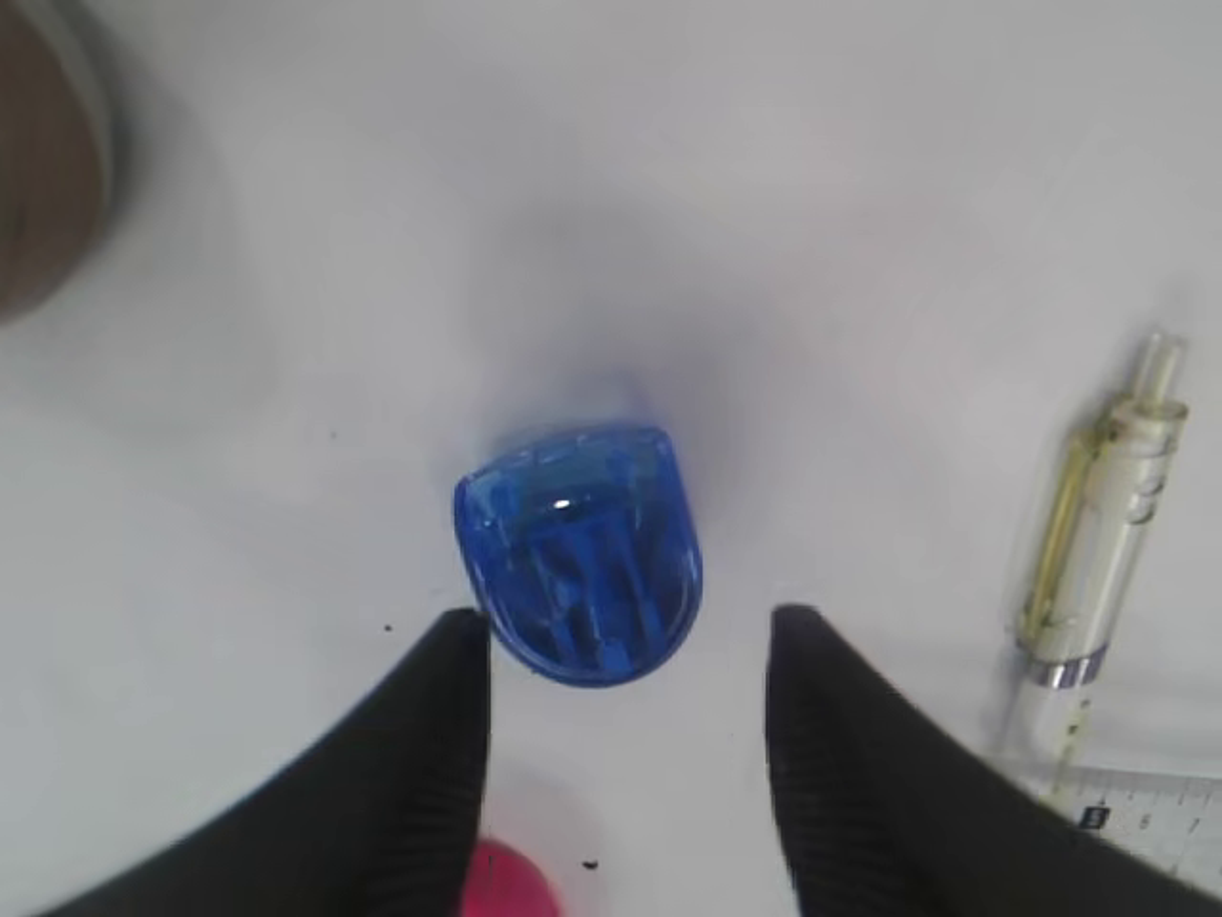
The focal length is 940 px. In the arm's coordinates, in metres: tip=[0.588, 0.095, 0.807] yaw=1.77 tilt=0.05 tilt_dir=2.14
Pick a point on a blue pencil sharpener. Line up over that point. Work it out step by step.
Blue pencil sharpener: pixel (577, 551)
Spot straight below the gripper: (619, 570)
Offset right in the picture ≈ -0.006 m
Offset up in the picture ≈ 0.003 m
Picture right, in the arm's axes = (cos(yaw), sin(yaw)) = (cos(1.77), sin(1.77)) = (-0.198, 0.980)
Picture up, in the arm's axes = (-sin(yaw), cos(yaw)) = (-0.980, -0.198)
Move = offset right × picture right + offset up × picture up = -0.006 × (-0.198, 0.980) + 0.003 × (-0.980, -0.198) = (-0.002, -0.006) m
Goal = tip + move = (0.588, 0.095) + (-0.002, -0.006) = (0.586, 0.089) m
Distance to move = √((-0.002)² + (-0.006)²) = 0.006 m
Lined up before moving (within 0.02 m)? 0.006 < 0.02, so yes
